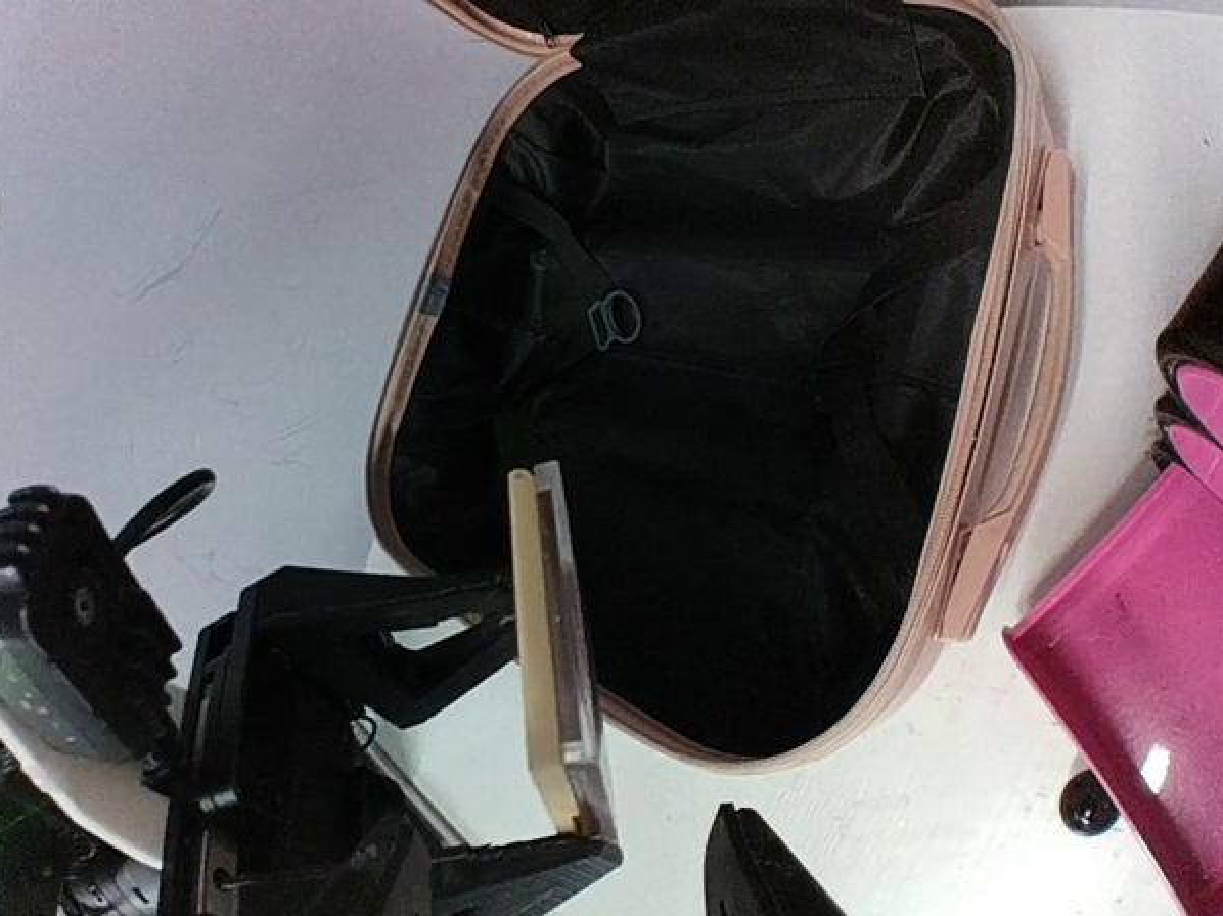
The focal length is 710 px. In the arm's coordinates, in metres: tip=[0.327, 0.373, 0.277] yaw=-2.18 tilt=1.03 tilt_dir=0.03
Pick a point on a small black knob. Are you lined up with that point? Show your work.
Small black knob: at (1091, 812)
Where the gripper would land if it went straight down: (986, 719)
Gap right in the image ≈ 0.054 m
Gap up in the image ≈ -0.044 m
Image right, in the arm's axes = (cos(yaw), sin(yaw)) = (cos(-2.18), sin(-2.18)) = (-0.572, -0.820)
Image up, in the arm's axes = (-sin(yaw), cos(yaw)) = (0.820, -0.572)
Move = gap right × image right + gap up × image up = 0.054 × (-0.572, -0.820) + (-0.044) × (0.820, -0.572) = (-0.067, -0.019) m
New position = tip + move = (0.327, 0.373) + (-0.067, -0.019) = (0.260, 0.354) m
Distance to move = √((-0.067)² + (-0.019)²) = 0.070 m
Lined up (within 0.02 m)? 0.070 ≥ 0.02, so no
